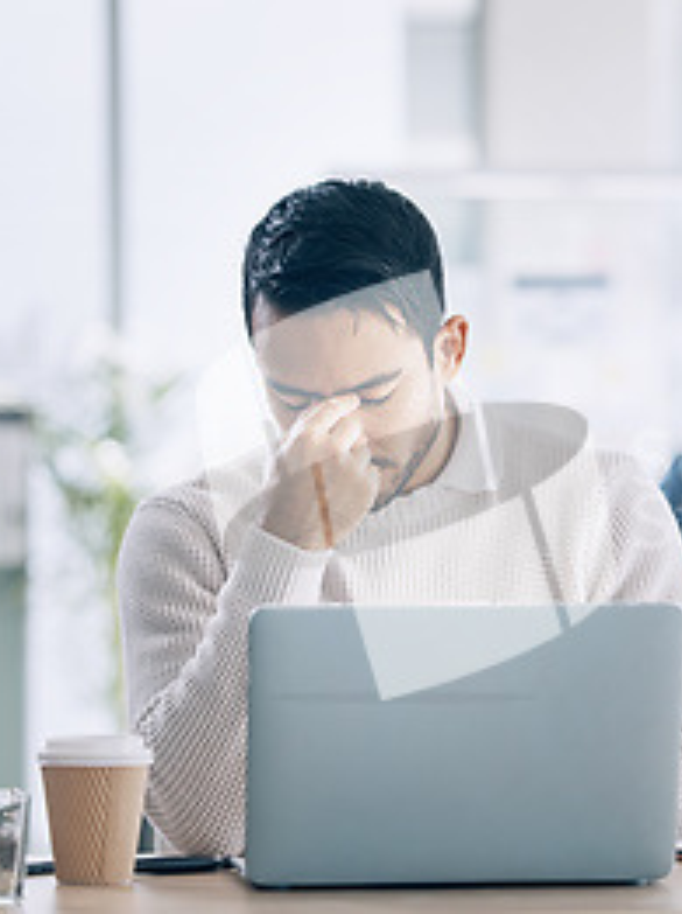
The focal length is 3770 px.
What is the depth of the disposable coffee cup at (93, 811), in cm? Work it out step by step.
Edges: (93, 735), (93, 886)
True size ≈ 12.0 cm
Size in the image = 886 - 735 = 151 px
Depth = focal length * true size / size in the image = 3770 * 12.0 / 151 = 299.6 cm
